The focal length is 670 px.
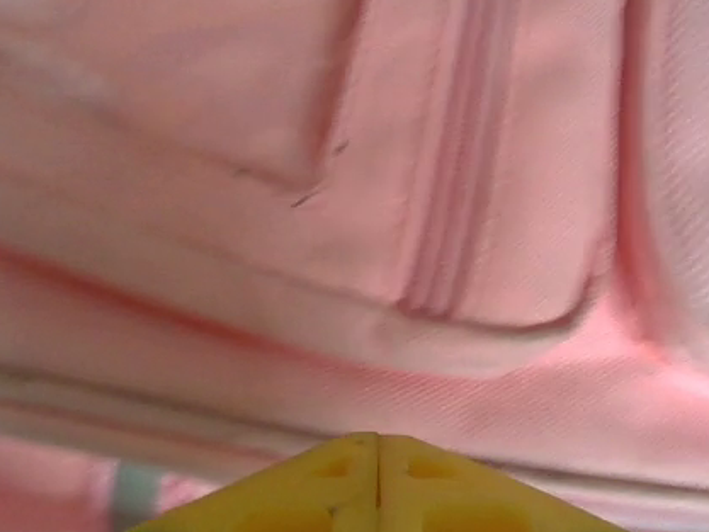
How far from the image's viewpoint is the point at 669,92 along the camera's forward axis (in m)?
0.15

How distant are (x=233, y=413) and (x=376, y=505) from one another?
51 mm

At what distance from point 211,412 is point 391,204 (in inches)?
1.95

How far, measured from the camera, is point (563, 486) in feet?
0.50

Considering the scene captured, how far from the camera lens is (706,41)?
15.7 centimetres

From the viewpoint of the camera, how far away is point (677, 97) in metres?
0.15

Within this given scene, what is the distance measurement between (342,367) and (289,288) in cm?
2.0

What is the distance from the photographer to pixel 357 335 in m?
0.12

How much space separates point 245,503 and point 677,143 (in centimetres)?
12.7

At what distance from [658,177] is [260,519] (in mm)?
118

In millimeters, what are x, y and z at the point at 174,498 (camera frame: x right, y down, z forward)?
(-32, 42, 124)

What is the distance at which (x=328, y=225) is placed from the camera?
122 mm

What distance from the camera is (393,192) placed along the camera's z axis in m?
0.13

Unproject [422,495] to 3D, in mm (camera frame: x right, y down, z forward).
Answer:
(7, 25, 75)

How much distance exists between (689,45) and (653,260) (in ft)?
0.18

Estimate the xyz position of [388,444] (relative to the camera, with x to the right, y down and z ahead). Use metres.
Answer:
(0.004, 0.023, 0.088)

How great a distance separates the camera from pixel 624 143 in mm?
151

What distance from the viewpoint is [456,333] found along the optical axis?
0.415 ft
